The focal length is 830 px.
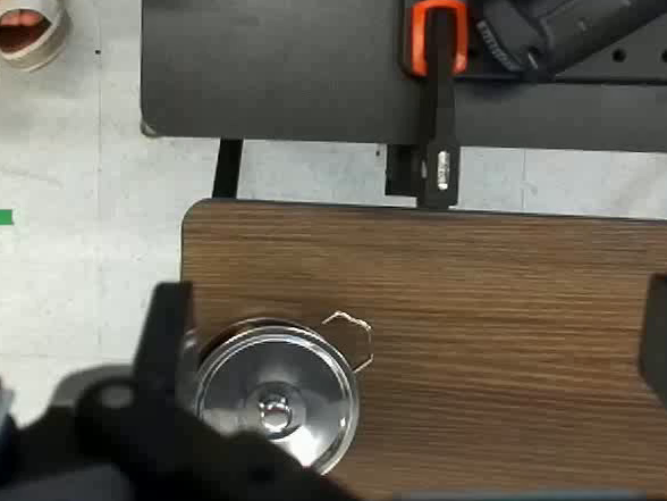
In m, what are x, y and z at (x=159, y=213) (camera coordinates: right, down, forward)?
(-0.265, -0.057, 1.247)

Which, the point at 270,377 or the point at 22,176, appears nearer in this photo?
the point at 270,377

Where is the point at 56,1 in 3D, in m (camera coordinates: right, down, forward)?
(-0.356, -0.319, 1.039)

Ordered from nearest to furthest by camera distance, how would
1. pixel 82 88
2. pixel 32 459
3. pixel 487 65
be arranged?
1. pixel 32 459
2. pixel 487 65
3. pixel 82 88

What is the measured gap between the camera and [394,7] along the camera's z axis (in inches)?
18.48

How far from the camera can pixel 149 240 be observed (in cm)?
125.4

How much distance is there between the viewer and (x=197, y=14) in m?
0.467

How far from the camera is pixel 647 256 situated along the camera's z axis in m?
0.513

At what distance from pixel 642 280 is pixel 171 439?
462 millimetres

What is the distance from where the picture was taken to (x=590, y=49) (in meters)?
0.448

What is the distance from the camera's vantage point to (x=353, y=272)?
1.677 feet

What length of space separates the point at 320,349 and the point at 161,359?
0.366 metres

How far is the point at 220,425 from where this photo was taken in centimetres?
48.6

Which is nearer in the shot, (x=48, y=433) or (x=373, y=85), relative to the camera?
(x=48, y=433)

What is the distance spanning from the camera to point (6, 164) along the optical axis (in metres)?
1.228

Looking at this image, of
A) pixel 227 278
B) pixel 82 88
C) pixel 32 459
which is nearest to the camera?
pixel 32 459

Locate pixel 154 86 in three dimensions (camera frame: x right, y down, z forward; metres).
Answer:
(-0.103, -0.094, 0.470)

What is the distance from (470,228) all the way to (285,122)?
13.0 cm

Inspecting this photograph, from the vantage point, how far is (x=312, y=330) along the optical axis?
51.4 cm

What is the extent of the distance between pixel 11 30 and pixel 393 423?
802 mm

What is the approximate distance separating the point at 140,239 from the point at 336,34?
843 mm

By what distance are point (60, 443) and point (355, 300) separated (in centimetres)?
40.6

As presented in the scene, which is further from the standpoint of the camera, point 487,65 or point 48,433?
point 487,65
